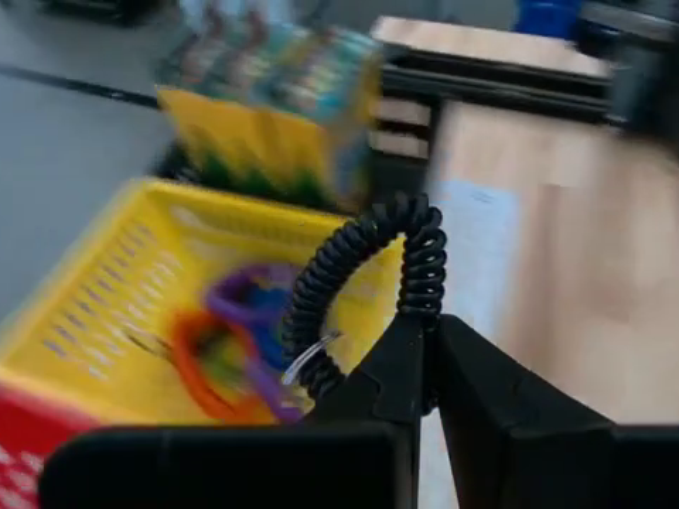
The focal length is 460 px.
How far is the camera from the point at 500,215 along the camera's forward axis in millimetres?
284

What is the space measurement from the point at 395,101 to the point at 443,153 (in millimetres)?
113

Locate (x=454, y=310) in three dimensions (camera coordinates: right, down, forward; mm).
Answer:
(64, 31, 248)

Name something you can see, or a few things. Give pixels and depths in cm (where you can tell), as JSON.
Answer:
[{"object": "black coiled band", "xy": [337, 258]}, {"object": "yellow basket", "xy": [86, 311], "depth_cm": 23.2}]

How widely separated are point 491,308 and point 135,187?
202mm

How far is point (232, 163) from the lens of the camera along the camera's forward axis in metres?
0.255

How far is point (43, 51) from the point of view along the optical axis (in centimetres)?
248.5

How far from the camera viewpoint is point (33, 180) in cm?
189.1

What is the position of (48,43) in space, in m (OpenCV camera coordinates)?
(-1.495, -1.095, 2.530)

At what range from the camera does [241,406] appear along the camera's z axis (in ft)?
0.708

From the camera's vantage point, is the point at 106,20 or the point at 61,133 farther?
the point at 106,20

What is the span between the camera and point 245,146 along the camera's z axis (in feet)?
0.789

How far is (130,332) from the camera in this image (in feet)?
0.824

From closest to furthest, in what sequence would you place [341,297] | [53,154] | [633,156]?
[341,297], [633,156], [53,154]

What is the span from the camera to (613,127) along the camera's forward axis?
50.7 cm

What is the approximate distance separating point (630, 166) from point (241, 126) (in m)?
0.447

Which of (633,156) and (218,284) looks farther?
(633,156)

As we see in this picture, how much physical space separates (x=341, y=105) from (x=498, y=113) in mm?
402
